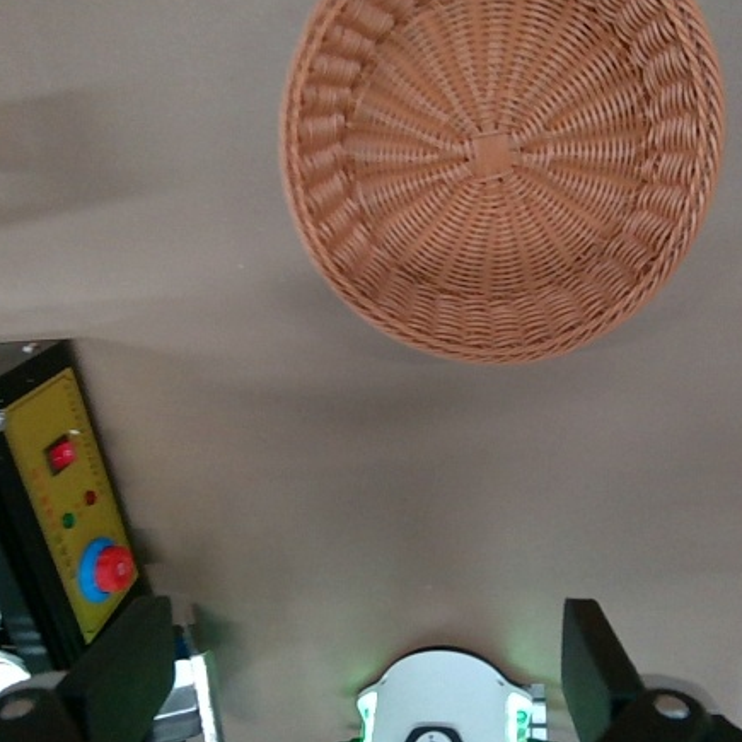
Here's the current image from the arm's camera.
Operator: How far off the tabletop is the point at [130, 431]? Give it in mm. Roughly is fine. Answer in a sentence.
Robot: It's 0 millimetres up.
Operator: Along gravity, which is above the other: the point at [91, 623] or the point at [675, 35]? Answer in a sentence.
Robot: It's the point at [91, 623].
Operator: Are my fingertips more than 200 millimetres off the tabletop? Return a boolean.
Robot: true
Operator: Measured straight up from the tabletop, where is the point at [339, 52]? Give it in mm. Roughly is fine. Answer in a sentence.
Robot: Its height is 39 millimetres.
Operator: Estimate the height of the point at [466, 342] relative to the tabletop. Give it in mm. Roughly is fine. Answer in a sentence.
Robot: It's 47 millimetres up.
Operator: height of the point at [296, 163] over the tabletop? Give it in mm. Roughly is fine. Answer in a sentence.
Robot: It's 55 millimetres up.
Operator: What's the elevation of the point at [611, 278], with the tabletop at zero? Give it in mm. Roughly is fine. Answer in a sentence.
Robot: Its height is 34 millimetres.
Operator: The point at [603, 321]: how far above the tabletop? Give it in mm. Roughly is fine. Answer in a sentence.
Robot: Its height is 55 millimetres.
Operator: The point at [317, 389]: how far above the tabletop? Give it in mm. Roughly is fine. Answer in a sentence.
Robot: Its height is 0 millimetres.
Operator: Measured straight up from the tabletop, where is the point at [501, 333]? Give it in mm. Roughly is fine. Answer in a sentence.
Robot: Its height is 39 millimetres.
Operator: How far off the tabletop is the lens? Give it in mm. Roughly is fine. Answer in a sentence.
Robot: The camera is at 523 millimetres.
